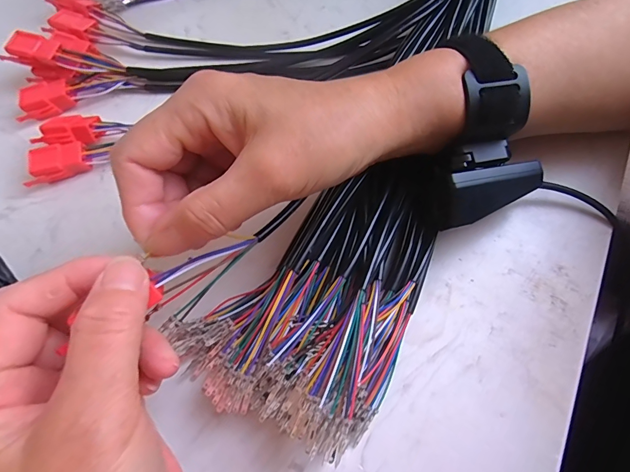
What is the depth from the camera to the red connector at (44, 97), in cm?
27.2
